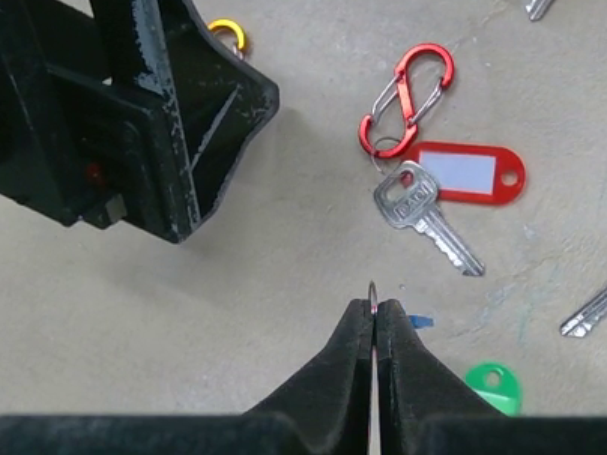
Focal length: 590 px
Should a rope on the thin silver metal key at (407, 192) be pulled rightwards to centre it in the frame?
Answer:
no
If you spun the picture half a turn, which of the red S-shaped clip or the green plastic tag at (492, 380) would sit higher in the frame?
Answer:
the green plastic tag
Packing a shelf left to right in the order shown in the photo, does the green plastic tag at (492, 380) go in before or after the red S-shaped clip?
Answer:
after
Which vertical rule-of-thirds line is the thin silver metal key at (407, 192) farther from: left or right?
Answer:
left
